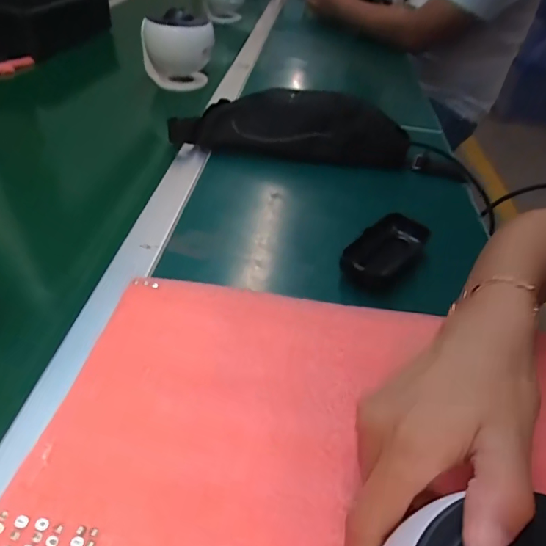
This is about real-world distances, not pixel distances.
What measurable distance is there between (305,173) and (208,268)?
0.21 metres

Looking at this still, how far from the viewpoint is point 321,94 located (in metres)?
0.62

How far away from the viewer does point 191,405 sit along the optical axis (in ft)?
0.98

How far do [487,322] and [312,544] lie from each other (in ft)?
0.50

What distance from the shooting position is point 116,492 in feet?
0.83

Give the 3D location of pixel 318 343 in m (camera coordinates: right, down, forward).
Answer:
(0.036, 0.056, 0.348)

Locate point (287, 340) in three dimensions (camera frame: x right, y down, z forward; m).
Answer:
(0.011, 0.053, 0.346)

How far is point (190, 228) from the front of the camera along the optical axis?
46.2cm

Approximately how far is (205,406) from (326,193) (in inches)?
12.66

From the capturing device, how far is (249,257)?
1.453 ft

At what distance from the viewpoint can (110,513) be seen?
0.25 meters

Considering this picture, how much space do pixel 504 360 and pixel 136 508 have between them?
21.1cm

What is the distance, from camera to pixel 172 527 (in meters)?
0.24

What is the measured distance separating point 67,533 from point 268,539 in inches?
4.28

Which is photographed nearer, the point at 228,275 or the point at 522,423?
the point at 522,423

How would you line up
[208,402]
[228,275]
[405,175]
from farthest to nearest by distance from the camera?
[405,175] → [228,275] → [208,402]

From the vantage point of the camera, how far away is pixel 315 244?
1.508ft

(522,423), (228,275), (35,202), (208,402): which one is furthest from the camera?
(35,202)

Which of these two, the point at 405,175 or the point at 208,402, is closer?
the point at 208,402

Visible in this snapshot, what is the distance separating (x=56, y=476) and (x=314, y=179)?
422 mm

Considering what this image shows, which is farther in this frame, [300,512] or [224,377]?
[224,377]

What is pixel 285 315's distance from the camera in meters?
0.37

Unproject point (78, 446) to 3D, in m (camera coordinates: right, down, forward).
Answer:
(-0.119, 0.107, 0.270)
